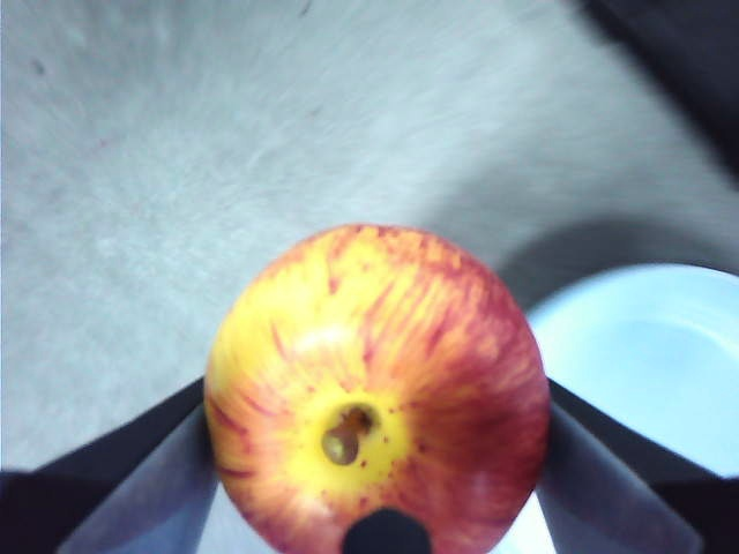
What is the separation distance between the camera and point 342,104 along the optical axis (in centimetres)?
24.5

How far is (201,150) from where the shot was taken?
0.238m

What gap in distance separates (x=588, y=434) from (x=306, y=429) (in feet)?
0.166

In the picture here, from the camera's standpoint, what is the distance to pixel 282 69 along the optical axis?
9.50 inches

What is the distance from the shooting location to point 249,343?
0.092 metres

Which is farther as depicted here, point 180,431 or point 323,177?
point 323,177

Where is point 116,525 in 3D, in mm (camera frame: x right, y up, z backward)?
(-40, -39, -80)

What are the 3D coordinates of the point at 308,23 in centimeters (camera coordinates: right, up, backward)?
(-3.2, 11.7, -24.2)

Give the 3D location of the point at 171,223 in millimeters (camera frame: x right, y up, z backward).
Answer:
(-94, 24, -237)

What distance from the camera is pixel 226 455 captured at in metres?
0.096

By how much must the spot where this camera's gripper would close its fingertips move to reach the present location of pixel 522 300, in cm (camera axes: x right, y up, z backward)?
(7.1, 1.3, -12.2)

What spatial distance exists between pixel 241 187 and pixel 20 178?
9.5 cm

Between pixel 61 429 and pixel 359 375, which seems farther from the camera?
pixel 61 429

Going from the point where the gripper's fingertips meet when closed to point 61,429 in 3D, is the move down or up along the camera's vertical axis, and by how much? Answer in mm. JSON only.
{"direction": "down", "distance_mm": 43}

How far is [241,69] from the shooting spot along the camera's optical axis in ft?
0.785

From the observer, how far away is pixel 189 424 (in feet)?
0.330

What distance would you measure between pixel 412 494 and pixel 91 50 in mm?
237

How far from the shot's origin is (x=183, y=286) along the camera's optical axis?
23.8 cm

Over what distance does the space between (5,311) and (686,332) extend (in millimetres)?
323

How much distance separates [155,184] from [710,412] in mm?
294

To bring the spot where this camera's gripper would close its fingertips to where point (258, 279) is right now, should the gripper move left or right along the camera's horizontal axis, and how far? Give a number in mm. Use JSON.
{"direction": "left", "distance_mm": 24}

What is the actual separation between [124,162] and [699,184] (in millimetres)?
277

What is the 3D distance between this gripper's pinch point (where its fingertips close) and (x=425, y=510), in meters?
0.045

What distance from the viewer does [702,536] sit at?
70mm

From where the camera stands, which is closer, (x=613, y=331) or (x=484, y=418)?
(x=484, y=418)
